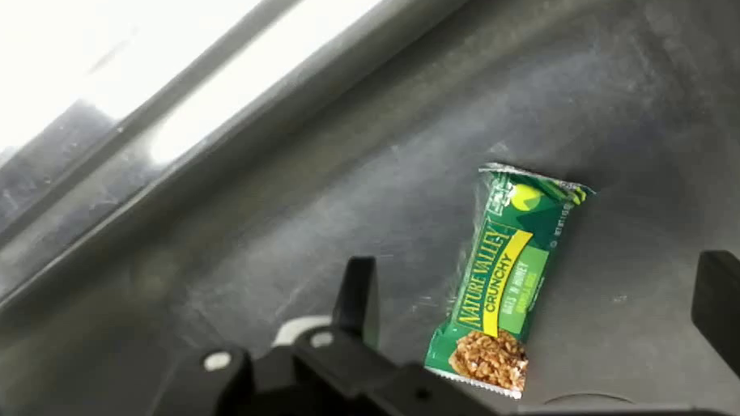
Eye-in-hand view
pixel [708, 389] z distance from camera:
31.5 cm
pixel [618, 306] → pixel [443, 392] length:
25.8 cm
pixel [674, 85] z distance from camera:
26.5 cm
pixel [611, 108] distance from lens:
27.6 cm
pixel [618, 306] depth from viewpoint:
31.4 cm
